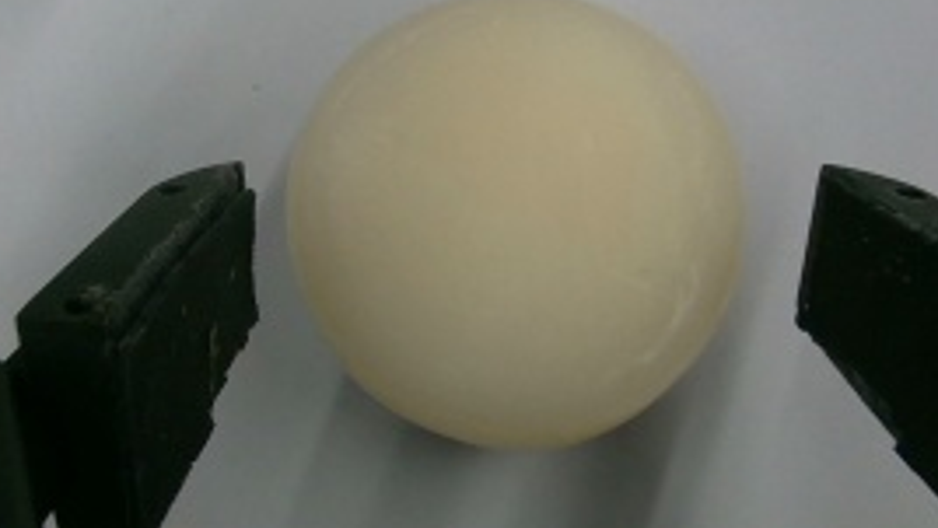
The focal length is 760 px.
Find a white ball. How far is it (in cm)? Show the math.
Location: (516, 176)
Opposite edges: (288, 220), (740, 220)
Size in pixels = 740 - 288 = 452 px
Real size ≈ 6.4 cm
Distance = focal length × real size / size in pixels = 760 × 6.4 / 452 = 10.8 cm
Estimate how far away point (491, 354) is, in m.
0.100
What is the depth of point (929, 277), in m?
0.076
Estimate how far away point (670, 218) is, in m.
0.104
